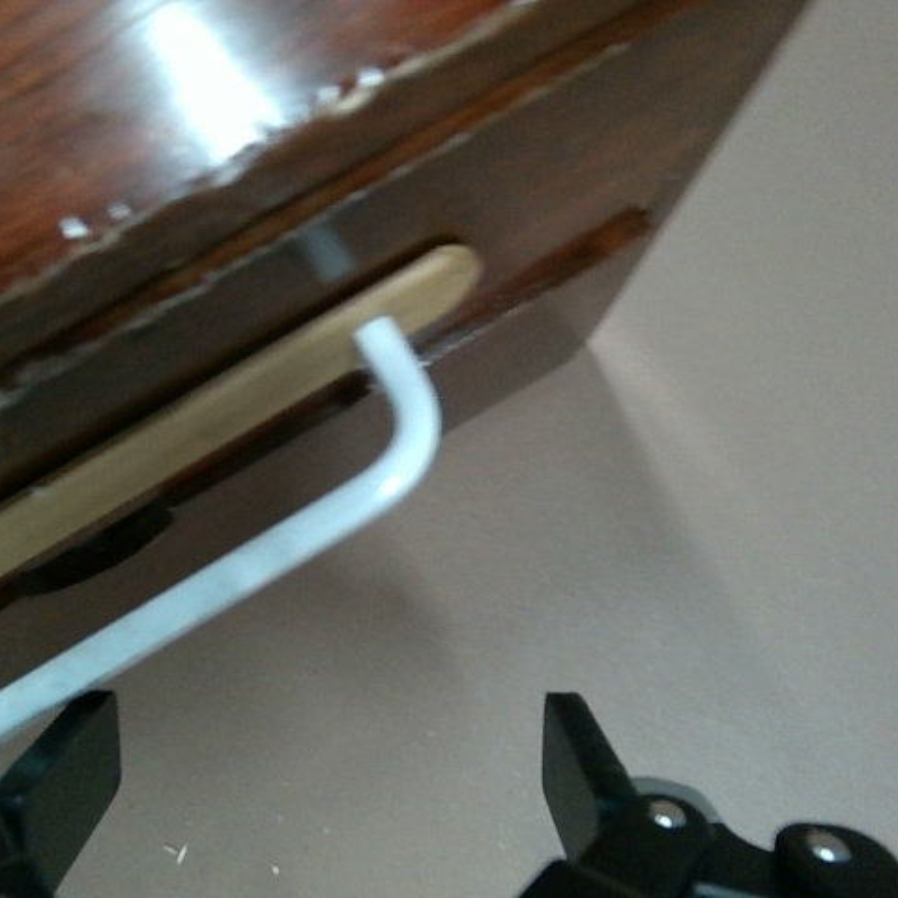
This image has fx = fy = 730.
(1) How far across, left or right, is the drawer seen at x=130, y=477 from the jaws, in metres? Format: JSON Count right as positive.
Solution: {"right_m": -0.038}
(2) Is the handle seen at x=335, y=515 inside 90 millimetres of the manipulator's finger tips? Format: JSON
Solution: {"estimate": true}
